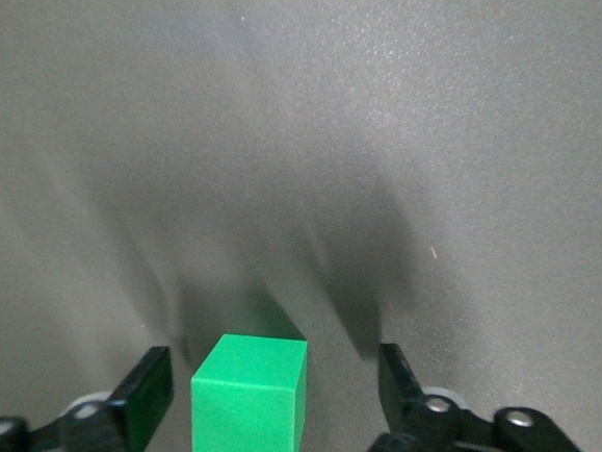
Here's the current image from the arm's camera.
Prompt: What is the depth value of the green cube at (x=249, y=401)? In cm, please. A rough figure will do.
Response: Roughly 13 centimetres

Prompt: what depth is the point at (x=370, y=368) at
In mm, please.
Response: Roughly 154 millimetres

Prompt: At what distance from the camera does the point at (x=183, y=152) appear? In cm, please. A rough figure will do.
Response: Roughly 15 centimetres

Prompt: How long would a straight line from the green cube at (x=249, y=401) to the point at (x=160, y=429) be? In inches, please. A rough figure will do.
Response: Roughly 3 inches

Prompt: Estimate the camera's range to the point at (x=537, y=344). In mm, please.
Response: Roughly 145 millimetres

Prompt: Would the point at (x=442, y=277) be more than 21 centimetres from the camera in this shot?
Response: No

